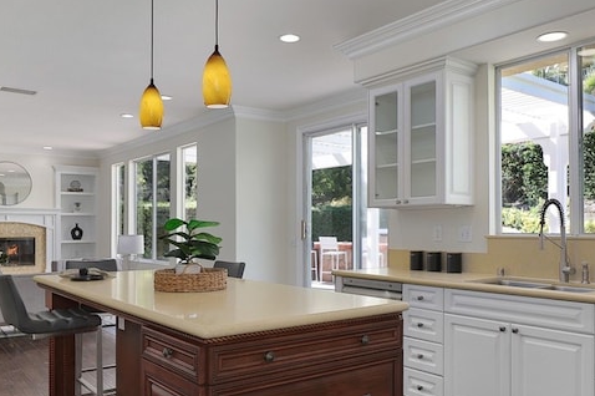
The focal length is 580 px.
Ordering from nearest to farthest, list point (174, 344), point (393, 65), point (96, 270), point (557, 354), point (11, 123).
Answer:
point (174, 344) < point (557, 354) < point (96, 270) < point (393, 65) < point (11, 123)

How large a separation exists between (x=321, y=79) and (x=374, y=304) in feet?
12.1

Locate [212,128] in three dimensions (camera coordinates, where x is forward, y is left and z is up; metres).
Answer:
(7.40, 1.10, 0.89)

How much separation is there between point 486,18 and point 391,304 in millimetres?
2177

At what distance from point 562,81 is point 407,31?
1084 millimetres

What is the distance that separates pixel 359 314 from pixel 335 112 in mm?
4438

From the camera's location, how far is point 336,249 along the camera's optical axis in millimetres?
6391

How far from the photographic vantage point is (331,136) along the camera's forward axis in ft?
21.4

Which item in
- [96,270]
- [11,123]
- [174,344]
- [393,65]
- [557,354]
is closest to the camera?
[174,344]

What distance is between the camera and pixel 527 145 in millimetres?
3951

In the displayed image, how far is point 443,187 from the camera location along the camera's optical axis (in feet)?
13.0

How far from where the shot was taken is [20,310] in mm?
2918

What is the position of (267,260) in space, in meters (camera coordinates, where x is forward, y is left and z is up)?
(6.96, 0.37, -0.76)

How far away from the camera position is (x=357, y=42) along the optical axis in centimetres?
440

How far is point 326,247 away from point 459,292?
3.15 meters

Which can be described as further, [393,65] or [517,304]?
[393,65]

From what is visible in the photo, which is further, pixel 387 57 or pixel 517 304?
pixel 387 57

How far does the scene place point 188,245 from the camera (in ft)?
9.12

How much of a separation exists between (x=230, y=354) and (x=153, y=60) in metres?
3.69

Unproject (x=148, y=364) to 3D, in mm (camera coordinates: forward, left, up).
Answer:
(2140, 550, -614)

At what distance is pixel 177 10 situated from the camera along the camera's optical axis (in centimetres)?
376

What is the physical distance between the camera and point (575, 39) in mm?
3529

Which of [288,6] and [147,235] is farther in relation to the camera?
[147,235]
